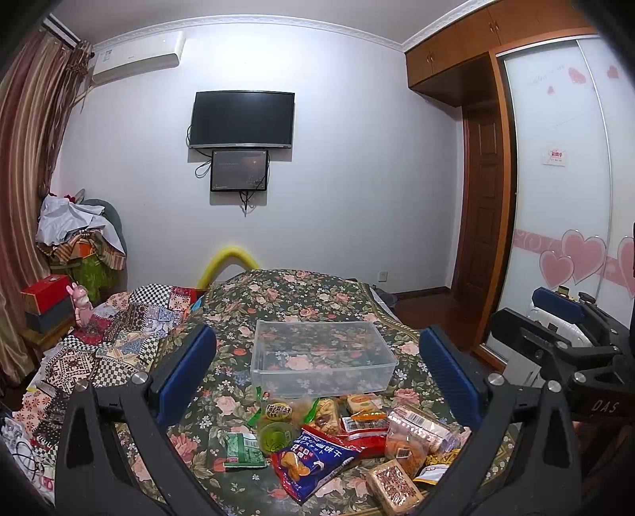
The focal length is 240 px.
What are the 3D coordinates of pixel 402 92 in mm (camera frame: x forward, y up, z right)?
(1753, 1486, 760)

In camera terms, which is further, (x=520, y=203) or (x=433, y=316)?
(x=433, y=316)

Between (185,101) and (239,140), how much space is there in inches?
22.70

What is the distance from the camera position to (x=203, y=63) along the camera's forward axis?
1.261 metres

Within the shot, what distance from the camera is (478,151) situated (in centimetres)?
181.4

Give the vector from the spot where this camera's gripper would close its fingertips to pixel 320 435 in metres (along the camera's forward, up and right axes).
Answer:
(0.140, -0.212, 0.003)

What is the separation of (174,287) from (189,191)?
78.9cm

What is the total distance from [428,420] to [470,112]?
2.662 meters

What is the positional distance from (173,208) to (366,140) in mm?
1574

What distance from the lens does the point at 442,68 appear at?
1.299 metres

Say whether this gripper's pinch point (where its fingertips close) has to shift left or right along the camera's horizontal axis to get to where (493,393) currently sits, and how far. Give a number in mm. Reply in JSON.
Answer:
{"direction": "right", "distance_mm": 61}

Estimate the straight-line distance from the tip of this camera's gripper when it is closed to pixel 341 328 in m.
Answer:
0.413

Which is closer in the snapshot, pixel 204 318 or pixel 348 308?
pixel 204 318

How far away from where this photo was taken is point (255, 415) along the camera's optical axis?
12.63 inches

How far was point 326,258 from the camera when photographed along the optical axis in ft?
6.385

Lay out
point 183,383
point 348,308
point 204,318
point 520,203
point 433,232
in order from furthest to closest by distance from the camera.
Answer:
point 433,232 → point 520,203 → point 348,308 → point 204,318 → point 183,383

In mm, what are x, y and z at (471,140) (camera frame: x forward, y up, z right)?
(1868, 1153, 1520)

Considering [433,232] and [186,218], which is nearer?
[186,218]

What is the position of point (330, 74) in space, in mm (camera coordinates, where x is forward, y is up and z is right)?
(1556, 1454, 92)

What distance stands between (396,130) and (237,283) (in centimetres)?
179.5

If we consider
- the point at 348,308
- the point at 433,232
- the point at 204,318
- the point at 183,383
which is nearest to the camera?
the point at 183,383

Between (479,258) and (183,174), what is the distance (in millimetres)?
2578

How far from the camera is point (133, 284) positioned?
1513 mm

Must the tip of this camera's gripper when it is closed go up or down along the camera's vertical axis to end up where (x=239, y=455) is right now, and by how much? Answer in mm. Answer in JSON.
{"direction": "down", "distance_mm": 228}

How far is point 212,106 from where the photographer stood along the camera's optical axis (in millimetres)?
1343

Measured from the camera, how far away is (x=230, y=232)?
65.95 inches

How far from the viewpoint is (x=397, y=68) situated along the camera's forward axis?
167.8cm
